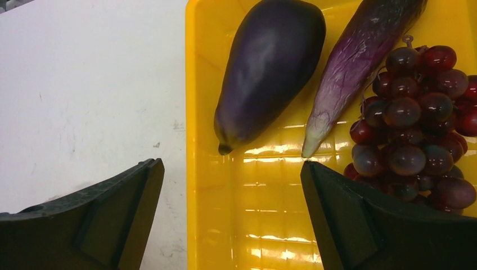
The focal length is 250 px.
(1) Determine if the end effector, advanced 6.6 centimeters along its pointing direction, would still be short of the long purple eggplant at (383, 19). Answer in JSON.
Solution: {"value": true}
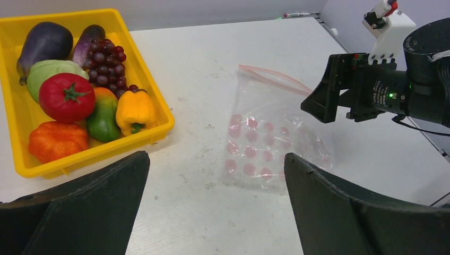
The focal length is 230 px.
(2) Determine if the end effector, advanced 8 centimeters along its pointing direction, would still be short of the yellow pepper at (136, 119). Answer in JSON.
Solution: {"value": true}
